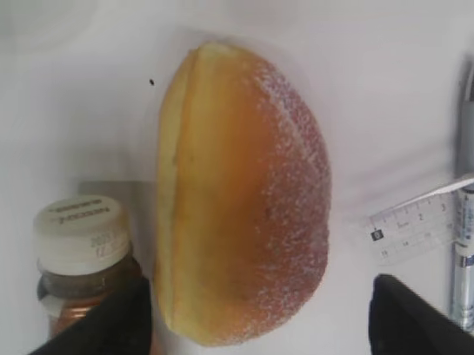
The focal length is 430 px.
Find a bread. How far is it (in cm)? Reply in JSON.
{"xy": [244, 173], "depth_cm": 12.1}
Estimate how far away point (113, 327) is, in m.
0.090
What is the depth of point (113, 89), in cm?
16.4
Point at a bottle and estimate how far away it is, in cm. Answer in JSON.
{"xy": [82, 232], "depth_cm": 14.5}
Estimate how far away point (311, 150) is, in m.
0.136
